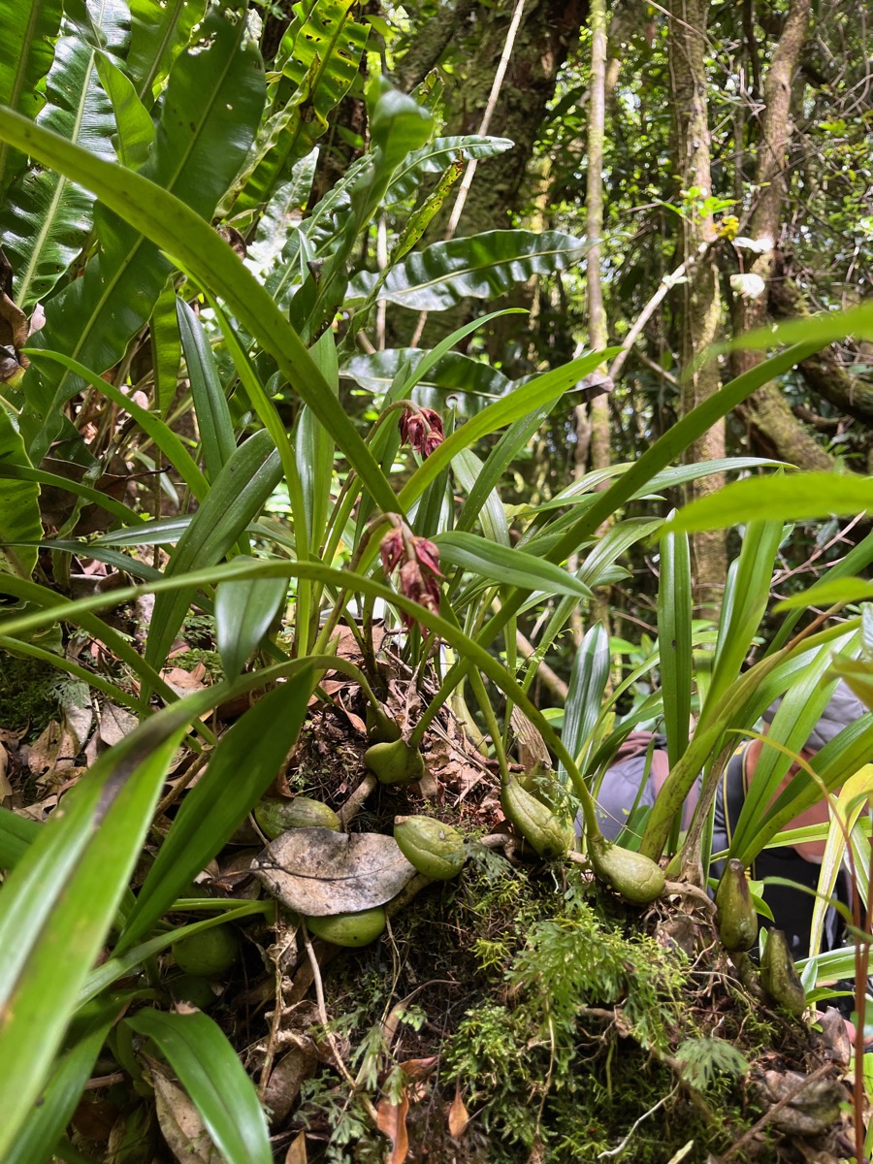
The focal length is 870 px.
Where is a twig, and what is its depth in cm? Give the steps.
Position in the image: (331, 1034)
Opposite edges: (301, 924), (374, 1127)
Size in pixels = sqrt((374 - 301)^2 + (1127 - 924)^2) = 216 px
Real size ≈ 9.8 cm
Depth = focal length * real size / size in pixels = 870 * 9.8 / 216 = 39.5 cm
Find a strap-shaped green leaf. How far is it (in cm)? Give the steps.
Position in the image: (123, 251)
Opposite edges: (29, 447), (242, 21)
Size in pixels = sqrt((242 - 29)^2 + (447 - 21)^2) = 476 px
Real size ≈ 27.0 cm
Depth = focal length * real size / size in pixels = 870 * 27.0 / 476 = 49.3 cm
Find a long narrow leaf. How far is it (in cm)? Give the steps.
Position in the image: (220, 798)
Opposite edges: (118, 953), (304, 673)
Size in pixels = sqrt((304 - 118)^2 + (953 - 673)^2) = 336 px
Real size ≈ 14.3 cm
Depth = focal length * real size / size in pixels = 870 * 14.3 / 336 = 37.0 cm
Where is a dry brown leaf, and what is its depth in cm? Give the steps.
Position in the image: (332, 871)
Opposite edges: (251, 867), (414, 871)
Size in pixels = sqrt((414 - 251)^2 + (871 - 867)^2) = 163 px
Real size ≈ 8.2 cm
Depth = focal length * real size / size in pixels = 870 * 8.2 / 163 = 43.8 cm
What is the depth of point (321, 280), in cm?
53.0
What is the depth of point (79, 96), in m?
0.598
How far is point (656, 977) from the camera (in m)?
0.424
